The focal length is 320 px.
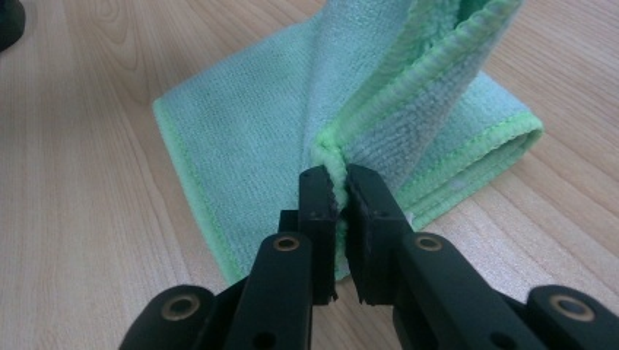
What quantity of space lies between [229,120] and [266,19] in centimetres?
9.2

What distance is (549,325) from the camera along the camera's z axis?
5.1 cm

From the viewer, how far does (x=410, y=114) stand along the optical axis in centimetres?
8.2

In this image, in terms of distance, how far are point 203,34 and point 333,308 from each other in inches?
7.40

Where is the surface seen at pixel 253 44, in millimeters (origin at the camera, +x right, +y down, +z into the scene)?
(-30, -70, 170)

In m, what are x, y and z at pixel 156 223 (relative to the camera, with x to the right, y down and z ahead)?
(-0.068, 0.022, 0.142)

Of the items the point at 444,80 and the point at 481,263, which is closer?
the point at 444,80

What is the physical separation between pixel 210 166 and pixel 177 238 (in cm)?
3.5

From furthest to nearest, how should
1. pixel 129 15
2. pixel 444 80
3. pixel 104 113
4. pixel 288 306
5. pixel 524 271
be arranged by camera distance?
pixel 129 15
pixel 104 113
pixel 524 271
pixel 444 80
pixel 288 306

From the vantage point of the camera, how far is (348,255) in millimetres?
86

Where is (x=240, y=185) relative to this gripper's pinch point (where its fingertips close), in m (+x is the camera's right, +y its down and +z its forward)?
(-0.034, -0.002, 0.006)

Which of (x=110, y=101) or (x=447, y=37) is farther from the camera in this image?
(x=110, y=101)

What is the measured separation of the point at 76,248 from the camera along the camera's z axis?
14.6cm

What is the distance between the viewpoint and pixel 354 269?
0.081 m

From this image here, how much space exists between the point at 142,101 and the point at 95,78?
0.190 feet

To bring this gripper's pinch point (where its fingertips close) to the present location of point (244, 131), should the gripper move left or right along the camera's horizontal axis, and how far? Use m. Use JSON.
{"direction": "left", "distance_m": 0.036}

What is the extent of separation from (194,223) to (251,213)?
42 mm

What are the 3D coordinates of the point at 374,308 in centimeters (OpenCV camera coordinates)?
(2.1, 4.4, 10.3)

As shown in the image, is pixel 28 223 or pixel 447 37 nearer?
pixel 447 37

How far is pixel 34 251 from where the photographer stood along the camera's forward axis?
6.00 inches

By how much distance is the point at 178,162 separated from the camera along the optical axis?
142 mm

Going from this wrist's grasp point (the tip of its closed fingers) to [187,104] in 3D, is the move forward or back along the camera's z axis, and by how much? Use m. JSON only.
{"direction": "forward", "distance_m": 0.048}

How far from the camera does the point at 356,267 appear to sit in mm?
78

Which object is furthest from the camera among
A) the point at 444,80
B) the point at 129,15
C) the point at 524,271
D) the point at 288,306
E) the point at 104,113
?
the point at 129,15

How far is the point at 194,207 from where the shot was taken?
0.405ft

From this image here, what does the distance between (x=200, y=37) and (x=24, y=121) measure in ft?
0.434

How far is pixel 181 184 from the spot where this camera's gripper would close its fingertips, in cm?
7.0
